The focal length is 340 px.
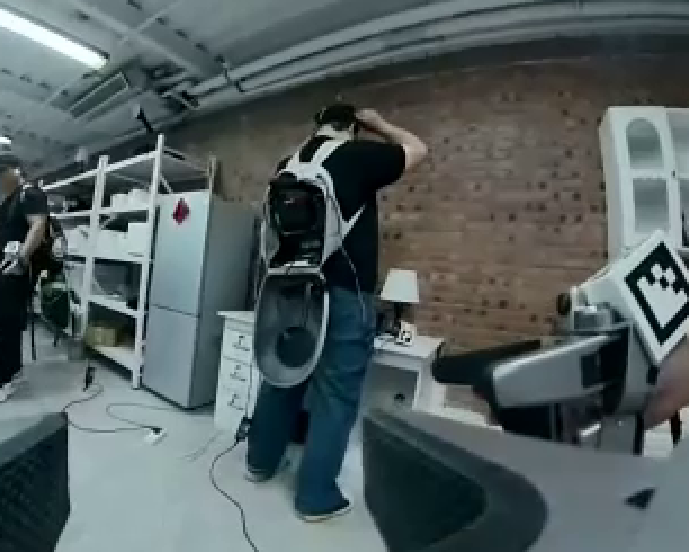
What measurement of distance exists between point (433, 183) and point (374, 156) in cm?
95.1

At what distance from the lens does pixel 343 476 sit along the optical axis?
1687 millimetres

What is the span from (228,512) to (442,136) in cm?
233.0

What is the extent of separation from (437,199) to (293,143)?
1168 millimetres

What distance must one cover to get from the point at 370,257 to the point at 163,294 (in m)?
1.576

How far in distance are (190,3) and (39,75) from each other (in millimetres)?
2125

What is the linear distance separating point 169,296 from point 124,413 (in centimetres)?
85.7

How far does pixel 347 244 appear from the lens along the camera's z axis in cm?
134.9

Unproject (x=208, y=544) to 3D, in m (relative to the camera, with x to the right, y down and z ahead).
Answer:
(-0.412, 1.011, 1.026)

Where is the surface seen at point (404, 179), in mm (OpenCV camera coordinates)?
(399, -609, 2229)

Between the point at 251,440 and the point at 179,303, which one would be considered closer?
the point at 251,440

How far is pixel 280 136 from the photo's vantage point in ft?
8.511

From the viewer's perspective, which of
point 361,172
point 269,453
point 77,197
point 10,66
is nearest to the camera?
point 361,172

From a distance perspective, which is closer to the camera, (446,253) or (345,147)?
(345,147)

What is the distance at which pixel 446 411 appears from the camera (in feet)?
6.808

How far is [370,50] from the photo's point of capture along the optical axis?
2.035 m

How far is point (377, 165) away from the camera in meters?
1.331

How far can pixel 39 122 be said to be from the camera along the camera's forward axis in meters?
3.110

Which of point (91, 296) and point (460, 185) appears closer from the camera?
point (460, 185)

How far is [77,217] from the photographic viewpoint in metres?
2.841

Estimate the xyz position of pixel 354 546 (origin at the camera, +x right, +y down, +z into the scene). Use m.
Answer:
(0.116, 1.058, 1.218)

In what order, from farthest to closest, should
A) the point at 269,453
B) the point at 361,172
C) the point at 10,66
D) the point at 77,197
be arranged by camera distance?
the point at 77,197 → the point at 10,66 → the point at 269,453 → the point at 361,172

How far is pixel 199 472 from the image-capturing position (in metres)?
1.454
